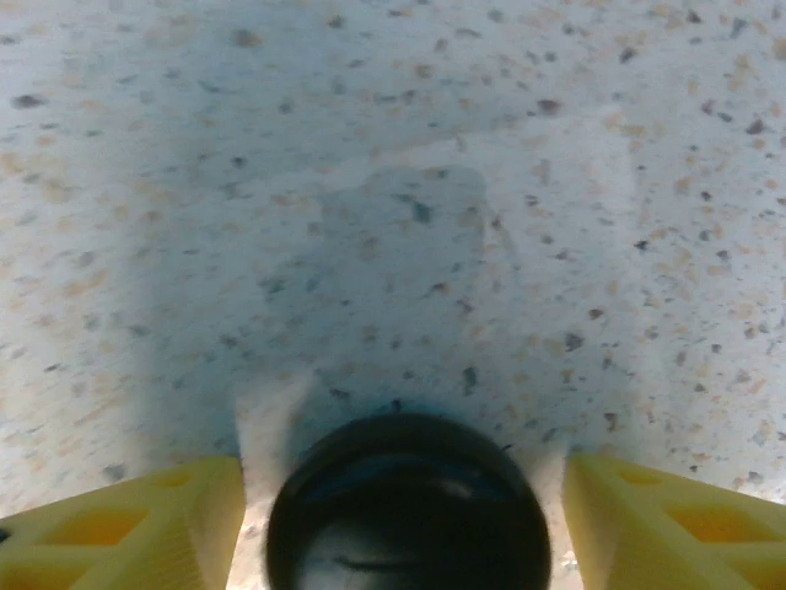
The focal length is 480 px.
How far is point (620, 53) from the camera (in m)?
0.081
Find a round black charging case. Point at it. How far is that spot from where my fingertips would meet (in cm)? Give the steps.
Where the fingertips would meet: pixel (401, 478), depth: about 9.3 cm
Round black charging case: pixel (408, 504), depth: about 7.3 cm
Ahead = object depth - fingertip depth = 7.3 - 9.3 = -2.0 cm
Right of the fingertips: about 0.1 cm
Down from the fingertips: about -0.3 cm
Straight-line distance = sqrt(ahead^2 + right^2 + down^2) = sqrt((-2.0)^2 + 0.1^2 + (-0.3)^2) = 2.0 cm
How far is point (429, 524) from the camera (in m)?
0.074
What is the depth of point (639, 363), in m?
0.090
